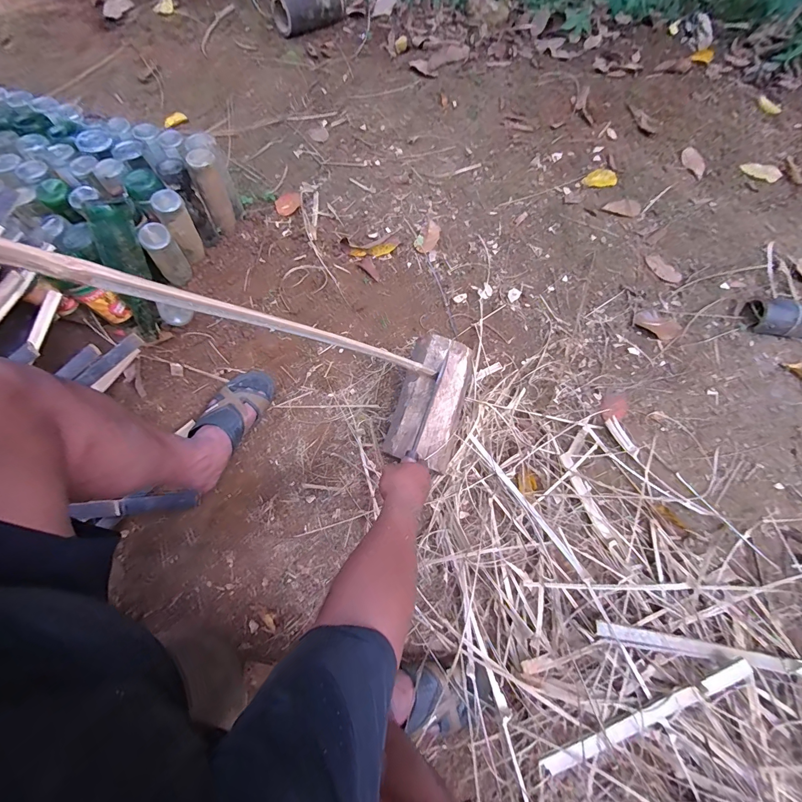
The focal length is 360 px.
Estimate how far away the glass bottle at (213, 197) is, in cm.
87.3
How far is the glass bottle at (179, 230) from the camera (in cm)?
81.5
